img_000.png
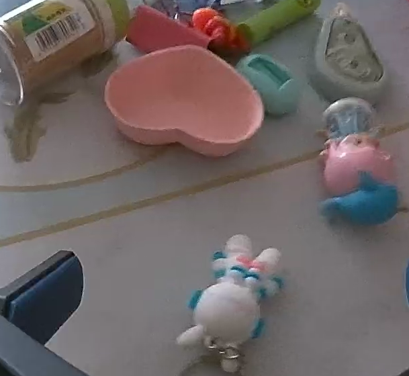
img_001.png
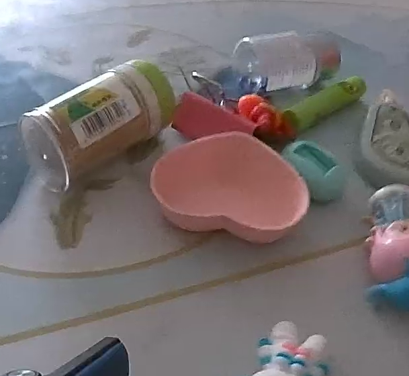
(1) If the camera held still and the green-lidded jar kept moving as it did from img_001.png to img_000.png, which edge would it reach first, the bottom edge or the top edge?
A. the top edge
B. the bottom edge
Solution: A
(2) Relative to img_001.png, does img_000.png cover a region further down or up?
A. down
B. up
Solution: A
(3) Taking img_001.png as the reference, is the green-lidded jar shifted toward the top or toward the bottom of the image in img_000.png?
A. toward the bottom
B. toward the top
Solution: B
